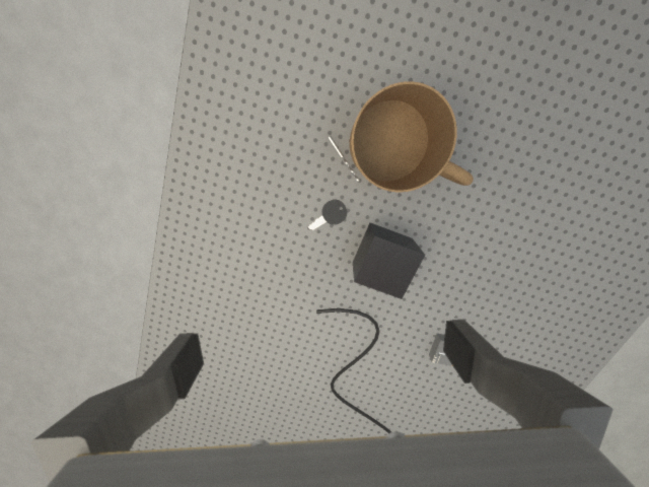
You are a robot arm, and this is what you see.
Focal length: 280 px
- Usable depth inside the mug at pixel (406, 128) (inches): 2.7 inches
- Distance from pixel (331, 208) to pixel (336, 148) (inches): 2.4 inches
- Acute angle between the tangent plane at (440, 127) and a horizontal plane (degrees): 90 deg
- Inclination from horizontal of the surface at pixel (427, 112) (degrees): 90 deg
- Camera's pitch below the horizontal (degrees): 71 deg
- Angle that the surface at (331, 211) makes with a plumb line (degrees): 90 deg
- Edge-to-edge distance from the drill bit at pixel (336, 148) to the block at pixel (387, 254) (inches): 1.8 inches
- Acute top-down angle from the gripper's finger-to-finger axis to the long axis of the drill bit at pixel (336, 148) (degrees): 57 deg
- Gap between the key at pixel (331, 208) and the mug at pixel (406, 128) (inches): 1.4 inches
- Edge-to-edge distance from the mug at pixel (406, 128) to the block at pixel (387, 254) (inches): 1.8 inches
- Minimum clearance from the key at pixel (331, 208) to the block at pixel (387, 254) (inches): 1.0 inches
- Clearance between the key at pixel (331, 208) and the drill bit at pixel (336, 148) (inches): 1.0 inches
